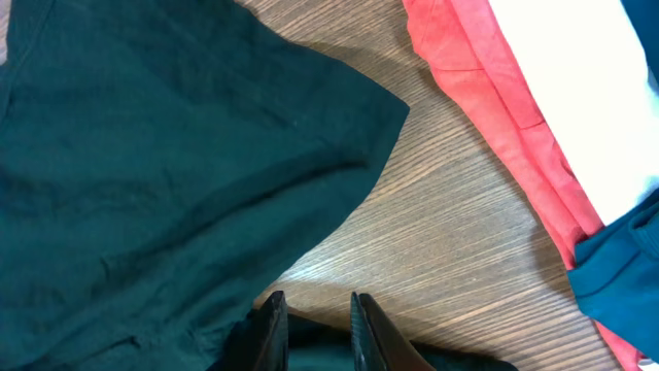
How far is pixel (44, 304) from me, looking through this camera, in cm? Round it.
31 cm

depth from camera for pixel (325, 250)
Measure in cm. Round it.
27 cm

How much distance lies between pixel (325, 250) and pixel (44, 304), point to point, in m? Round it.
0.27 m

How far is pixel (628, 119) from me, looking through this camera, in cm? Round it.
20 cm

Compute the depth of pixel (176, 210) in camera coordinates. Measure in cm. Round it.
28 cm

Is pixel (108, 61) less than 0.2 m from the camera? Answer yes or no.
no

